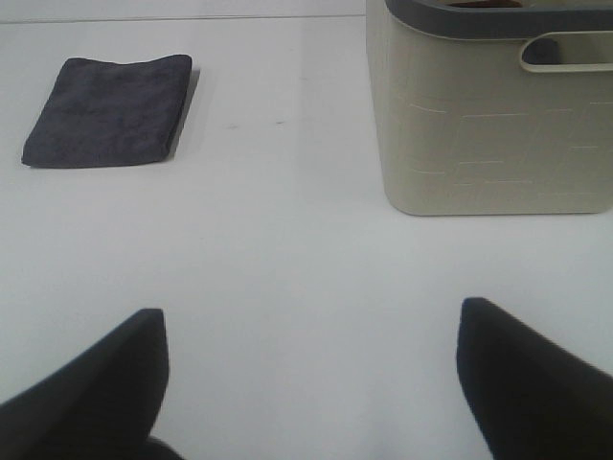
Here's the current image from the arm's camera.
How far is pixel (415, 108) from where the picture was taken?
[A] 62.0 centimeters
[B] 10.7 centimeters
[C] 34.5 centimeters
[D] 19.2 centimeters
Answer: C
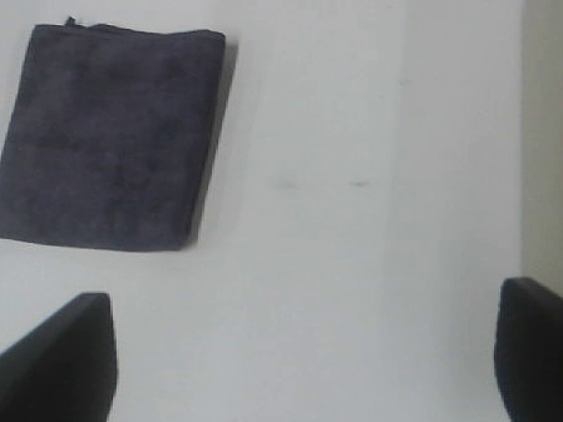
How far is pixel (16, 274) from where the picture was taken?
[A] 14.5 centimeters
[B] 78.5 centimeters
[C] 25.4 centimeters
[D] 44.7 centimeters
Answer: D
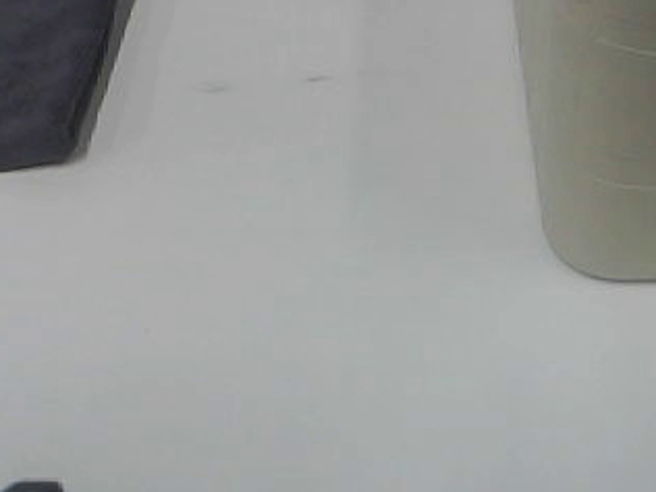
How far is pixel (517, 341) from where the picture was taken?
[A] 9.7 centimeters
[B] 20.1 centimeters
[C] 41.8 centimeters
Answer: C
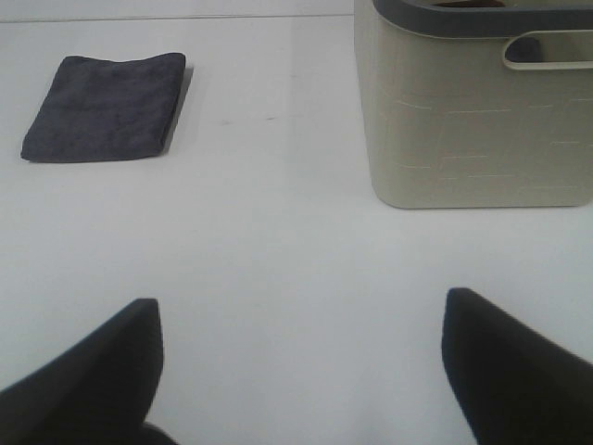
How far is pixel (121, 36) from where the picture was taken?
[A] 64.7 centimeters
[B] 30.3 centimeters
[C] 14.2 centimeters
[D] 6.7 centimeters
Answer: A
